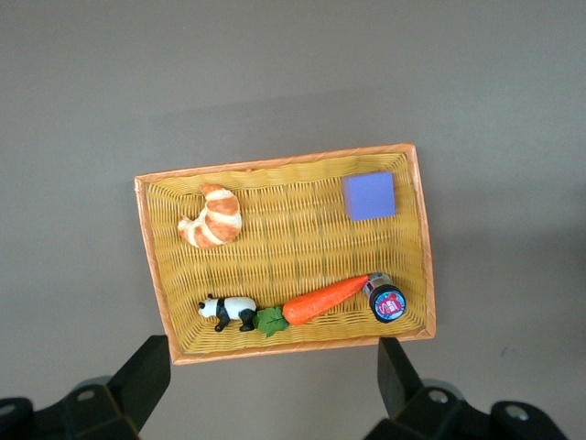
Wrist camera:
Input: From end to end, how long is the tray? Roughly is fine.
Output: End to end, the tray spans about 40 centimeters.
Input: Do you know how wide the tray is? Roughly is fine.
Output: Measured across, the tray comes to 28 centimeters.
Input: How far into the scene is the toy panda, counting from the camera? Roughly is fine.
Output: In camera coordinates, the toy panda has a depth of 54 centimeters.
